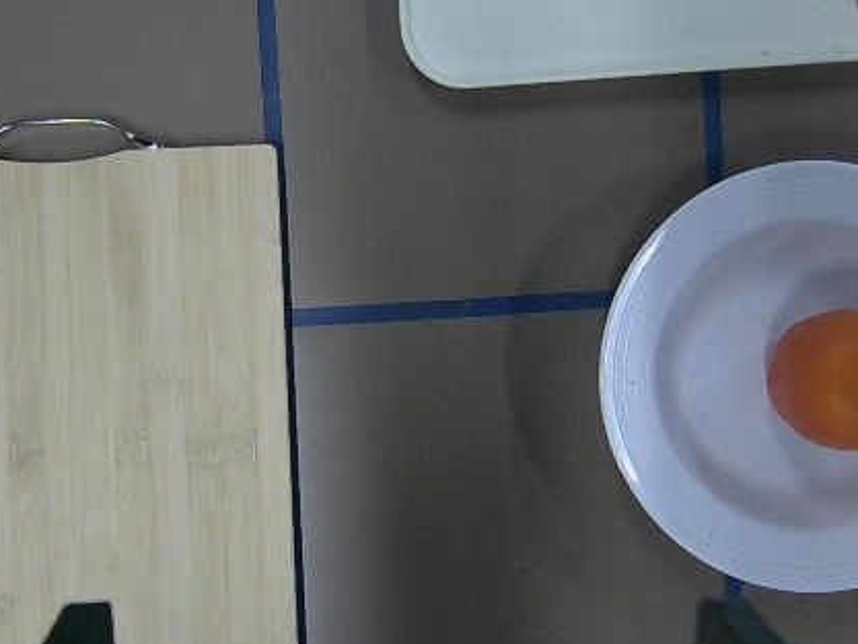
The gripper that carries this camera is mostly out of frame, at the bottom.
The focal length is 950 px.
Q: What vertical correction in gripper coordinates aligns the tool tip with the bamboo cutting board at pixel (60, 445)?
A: down: 0.071 meters
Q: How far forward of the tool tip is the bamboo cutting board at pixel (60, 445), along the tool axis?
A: 0.351 meters
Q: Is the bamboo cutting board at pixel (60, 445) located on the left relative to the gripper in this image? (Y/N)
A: Y
